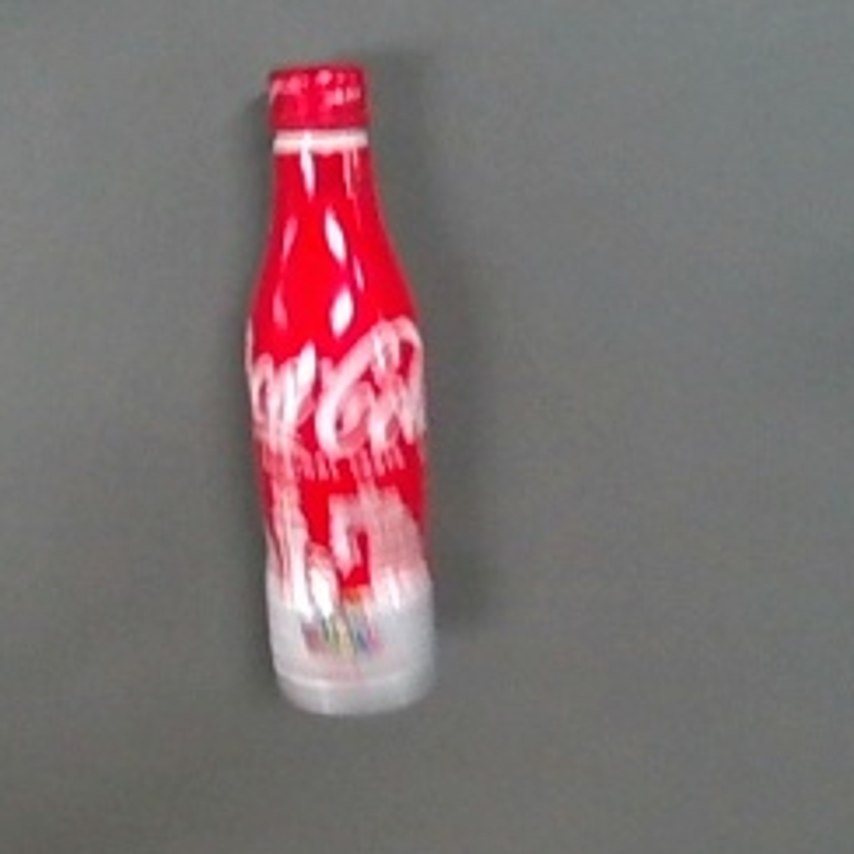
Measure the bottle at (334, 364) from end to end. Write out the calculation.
True size ≈ 18.8 cm
Endpoints: (319, 68), (353, 711)
Size in pixels = √((353 - 319)² + (711 - 68)²) = 644 px
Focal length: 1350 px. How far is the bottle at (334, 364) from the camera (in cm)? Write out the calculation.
Distance = focal length × true size / size in pixels = 1350 × 18.8 / 644 = 39.4 cm
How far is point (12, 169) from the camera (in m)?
0.40
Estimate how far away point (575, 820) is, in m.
0.49
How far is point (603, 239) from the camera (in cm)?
41.1
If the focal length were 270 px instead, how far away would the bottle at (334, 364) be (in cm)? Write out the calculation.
Distance = focal length × true size / size in pixels = 270 × 18.8 / 644 = 7.9 cm
